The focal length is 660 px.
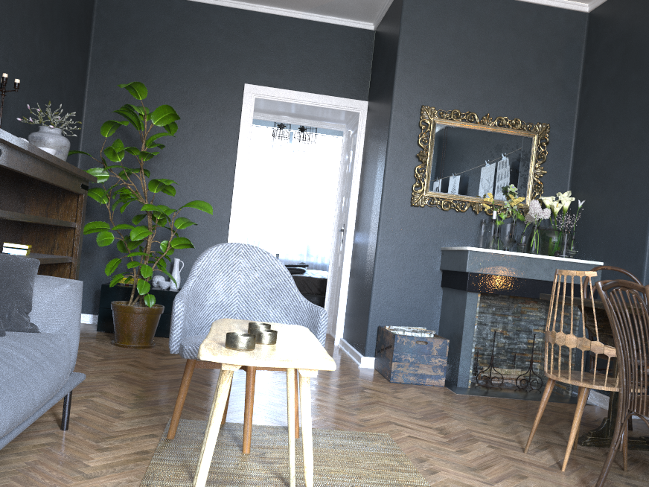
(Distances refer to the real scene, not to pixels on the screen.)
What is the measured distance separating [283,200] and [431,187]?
6.17 m

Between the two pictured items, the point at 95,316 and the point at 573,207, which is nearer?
the point at 573,207

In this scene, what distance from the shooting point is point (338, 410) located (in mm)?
3426

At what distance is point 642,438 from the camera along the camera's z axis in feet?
10.7

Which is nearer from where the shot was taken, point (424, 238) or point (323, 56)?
point (424, 238)

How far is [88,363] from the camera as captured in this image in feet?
13.2

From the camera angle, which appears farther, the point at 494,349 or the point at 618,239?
the point at 494,349

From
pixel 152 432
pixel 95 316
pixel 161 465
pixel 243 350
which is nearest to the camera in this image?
pixel 243 350

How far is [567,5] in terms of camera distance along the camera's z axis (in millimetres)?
5203

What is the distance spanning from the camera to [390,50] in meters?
5.34

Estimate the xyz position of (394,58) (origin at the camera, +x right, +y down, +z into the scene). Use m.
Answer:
(0.54, -1.42, 5.13)

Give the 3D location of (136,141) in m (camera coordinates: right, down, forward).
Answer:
(-1.66, -0.90, 5.91)

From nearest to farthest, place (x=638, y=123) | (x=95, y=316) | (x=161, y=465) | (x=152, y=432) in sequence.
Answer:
(x=161, y=465) → (x=152, y=432) → (x=638, y=123) → (x=95, y=316)

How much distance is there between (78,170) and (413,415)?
2.46 meters

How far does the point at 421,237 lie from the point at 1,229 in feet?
9.47

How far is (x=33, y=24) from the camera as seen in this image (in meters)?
4.41

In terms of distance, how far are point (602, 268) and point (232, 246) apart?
7.13 feet

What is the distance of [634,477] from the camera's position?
274 cm

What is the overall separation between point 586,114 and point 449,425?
293 centimetres

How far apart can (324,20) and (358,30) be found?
1.06ft

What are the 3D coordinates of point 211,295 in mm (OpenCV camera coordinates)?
(-484, 226, 2843)

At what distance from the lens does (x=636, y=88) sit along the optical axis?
444 cm

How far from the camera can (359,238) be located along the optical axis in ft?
18.9
